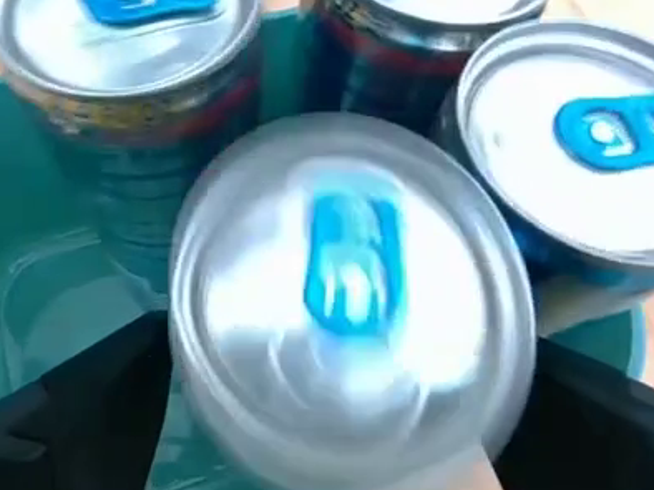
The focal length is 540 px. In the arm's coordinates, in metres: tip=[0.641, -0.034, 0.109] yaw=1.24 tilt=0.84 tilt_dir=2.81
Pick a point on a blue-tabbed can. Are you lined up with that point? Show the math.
Blue-tabbed can: pixel (347, 291)
Going straight down, the gripper lands at: (315, 322)
Error right in the picture: about 0.000 m
Error up in the picture: about -0.007 m, ignoring height (the point only appears above the landing spot because of the viewpoint)
Picture right, in the arm's axes = (cos(yaw), sin(yaw)) = (cos(1.24), sin(1.24)) = (0.325, 0.946)
Picture up, in the arm's axes = (-sin(yaw), cos(yaw)) = (-0.946, 0.325)
Move = error right * picture right + error up * picture up = 0.000 * (0.325, 0.946) + (-0.007) * (-0.946, 0.325) = (0.007, -0.002) m
New position = tip + move = (0.641, -0.034) + (0.007, -0.002) = (0.648, -0.036) m
Length of the move = sqrt(0.007^2 + (-0.002)^2) = 0.007 m
Lined up (within 0.02 m)? 0.007 < 0.02, so yes
